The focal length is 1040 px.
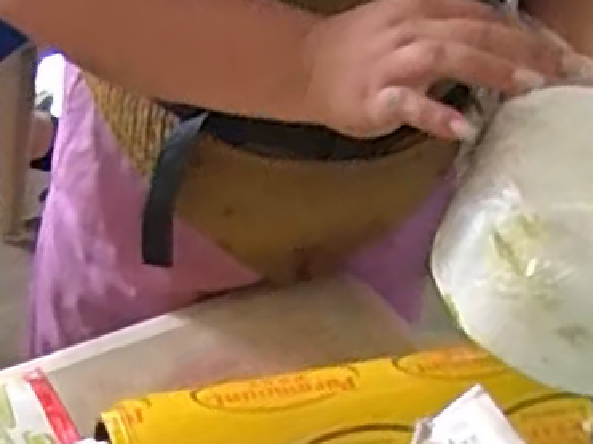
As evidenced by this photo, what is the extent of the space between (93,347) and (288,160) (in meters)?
0.210

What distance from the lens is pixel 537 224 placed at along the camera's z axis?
0.521 meters

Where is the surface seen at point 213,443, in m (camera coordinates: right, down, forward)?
(-0.050, 0.134, 0.625)

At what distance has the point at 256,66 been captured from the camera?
0.607 meters

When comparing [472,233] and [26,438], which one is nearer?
[472,233]

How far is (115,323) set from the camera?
829mm

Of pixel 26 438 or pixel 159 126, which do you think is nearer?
pixel 26 438

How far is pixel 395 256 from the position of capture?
92.0 cm

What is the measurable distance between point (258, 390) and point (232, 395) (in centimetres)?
1.7

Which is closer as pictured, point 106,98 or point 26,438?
point 26,438

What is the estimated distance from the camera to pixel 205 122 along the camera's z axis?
2.380 feet

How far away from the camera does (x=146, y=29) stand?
640 millimetres

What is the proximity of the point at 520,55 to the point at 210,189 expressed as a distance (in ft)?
0.999

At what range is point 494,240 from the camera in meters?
0.545

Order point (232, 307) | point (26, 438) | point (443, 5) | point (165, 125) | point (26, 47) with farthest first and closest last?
1. point (26, 47)
2. point (232, 307)
3. point (165, 125)
4. point (26, 438)
5. point (443, 5)

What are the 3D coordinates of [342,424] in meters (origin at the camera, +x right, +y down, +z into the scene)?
(0.029, 0.127, 0.658)

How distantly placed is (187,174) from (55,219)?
0.634ft

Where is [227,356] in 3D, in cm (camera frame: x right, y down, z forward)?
(-5.4, 10.5, 80.8)

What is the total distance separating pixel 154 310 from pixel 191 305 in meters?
0.030

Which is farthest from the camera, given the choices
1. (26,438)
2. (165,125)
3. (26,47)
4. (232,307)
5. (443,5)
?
(26,47)

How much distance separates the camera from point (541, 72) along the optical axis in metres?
0.508

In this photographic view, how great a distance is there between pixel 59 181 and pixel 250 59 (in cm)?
31.3

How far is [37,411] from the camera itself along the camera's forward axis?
64.6 centimetres
